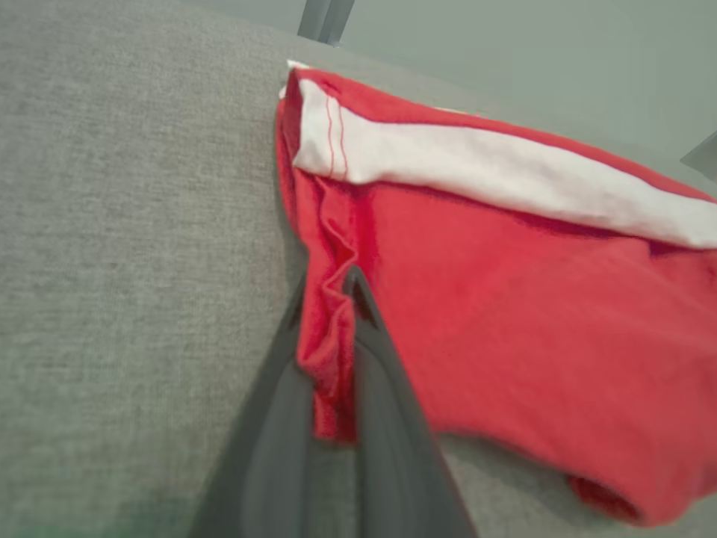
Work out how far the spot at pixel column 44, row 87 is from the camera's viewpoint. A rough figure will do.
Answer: 10 cm
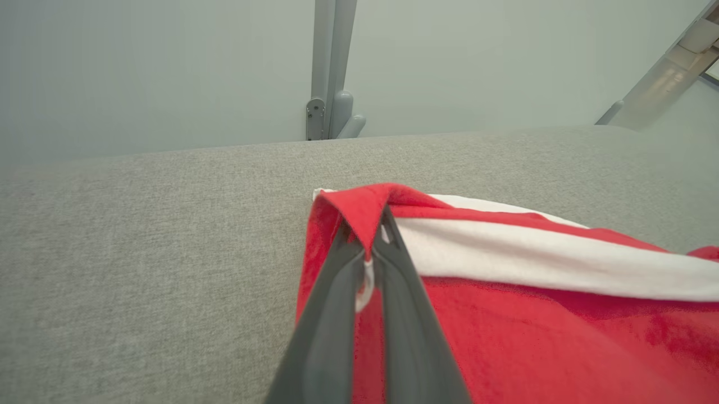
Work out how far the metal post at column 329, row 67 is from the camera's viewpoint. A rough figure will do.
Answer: 49 cm
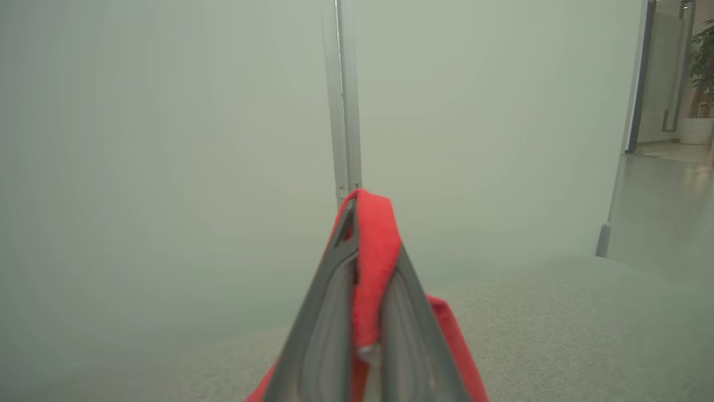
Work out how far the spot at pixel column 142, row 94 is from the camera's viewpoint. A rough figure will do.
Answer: 51 cm
